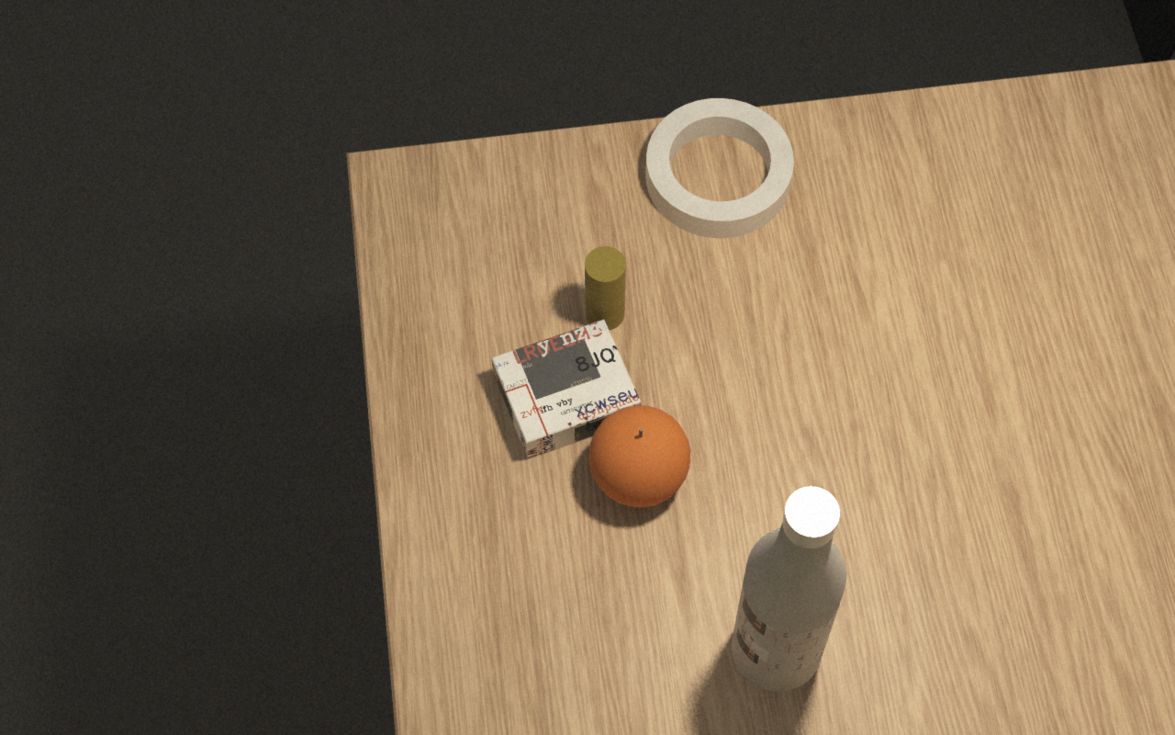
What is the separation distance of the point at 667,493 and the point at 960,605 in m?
0.210

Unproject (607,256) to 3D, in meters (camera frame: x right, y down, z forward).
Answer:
(0.014, -0.077, 1.265)

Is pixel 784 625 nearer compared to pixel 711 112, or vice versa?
pixel 784 625

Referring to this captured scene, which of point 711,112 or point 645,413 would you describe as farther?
point 711,112

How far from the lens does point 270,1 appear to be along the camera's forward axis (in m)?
2.508

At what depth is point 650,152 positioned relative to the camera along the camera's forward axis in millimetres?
1360

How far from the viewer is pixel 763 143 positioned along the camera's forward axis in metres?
1.371

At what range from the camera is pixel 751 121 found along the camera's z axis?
1.372 metres

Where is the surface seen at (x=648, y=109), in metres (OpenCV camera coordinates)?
(0.081, -0.343, 2.420)

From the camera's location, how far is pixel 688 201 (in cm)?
134.0

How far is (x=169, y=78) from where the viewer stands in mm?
2449

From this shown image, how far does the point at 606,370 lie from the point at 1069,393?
331 millimetres

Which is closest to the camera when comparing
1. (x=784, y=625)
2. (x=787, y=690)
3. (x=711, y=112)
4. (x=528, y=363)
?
(x=784, y=625)

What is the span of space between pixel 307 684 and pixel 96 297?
0.588 m

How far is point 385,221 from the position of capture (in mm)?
1362

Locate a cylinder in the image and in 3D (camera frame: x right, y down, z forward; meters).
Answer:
(605, 286), at (0.012, -0.056, 1.261)

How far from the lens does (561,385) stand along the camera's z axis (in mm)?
1267

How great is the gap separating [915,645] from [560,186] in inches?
17.07
